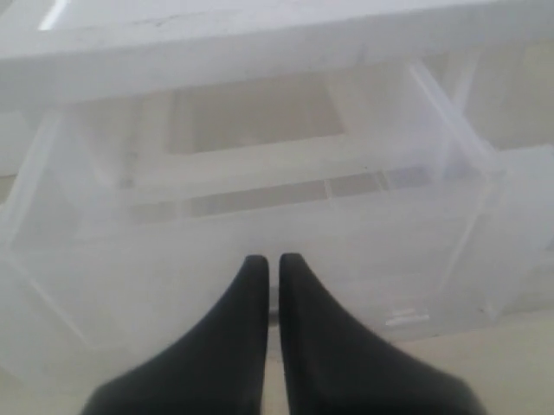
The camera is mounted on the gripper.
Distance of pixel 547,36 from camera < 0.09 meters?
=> no
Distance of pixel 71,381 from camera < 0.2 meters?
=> no
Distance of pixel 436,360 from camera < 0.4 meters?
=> yes
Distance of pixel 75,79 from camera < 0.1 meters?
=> no
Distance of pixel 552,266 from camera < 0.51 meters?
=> yes
